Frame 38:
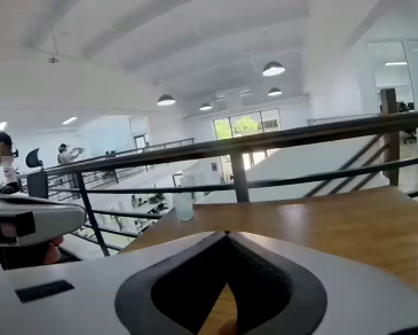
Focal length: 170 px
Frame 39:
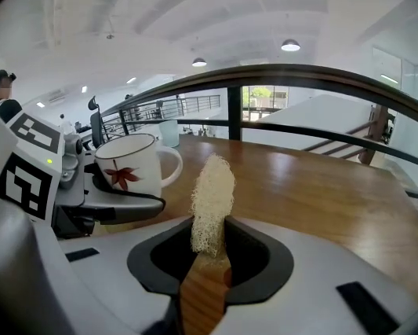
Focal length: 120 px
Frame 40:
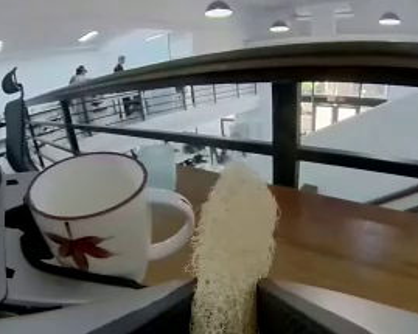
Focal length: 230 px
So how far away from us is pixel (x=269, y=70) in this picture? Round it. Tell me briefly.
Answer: Roughly 0.5 meters from the viewpoint.
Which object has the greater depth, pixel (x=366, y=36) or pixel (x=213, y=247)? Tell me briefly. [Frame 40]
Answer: Pixel (x=366, y=36), it's more distant.
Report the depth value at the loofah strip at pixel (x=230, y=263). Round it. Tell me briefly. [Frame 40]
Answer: Approximately 0.1 meters.
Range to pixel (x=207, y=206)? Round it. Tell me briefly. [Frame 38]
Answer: 0.8 meters, roughly.
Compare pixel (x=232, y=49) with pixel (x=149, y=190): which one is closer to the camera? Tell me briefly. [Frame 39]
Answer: Pixel (x=149, y=190) is closest.
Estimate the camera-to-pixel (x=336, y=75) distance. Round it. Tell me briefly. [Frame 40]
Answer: It's 0.4 meters away.
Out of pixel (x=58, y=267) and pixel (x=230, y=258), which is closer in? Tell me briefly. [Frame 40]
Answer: That's pixel (x=230, y=258).
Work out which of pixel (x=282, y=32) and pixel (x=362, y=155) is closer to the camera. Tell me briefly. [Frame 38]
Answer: Pixel (x=362, y=155).
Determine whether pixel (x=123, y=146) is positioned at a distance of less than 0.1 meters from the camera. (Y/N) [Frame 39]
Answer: N
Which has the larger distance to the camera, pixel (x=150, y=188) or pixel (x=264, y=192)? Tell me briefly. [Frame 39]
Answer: Looks like pixel (x=264, y=192).
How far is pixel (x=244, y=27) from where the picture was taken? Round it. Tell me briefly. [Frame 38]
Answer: Close to 3.1 meters.
